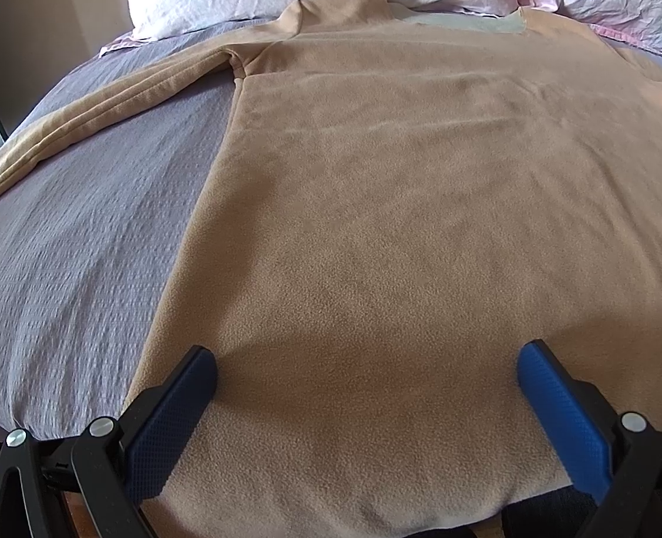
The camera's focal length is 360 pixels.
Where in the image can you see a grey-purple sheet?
x=64, y=251
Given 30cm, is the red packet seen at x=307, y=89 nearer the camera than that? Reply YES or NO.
I don't see any red packet in this image.
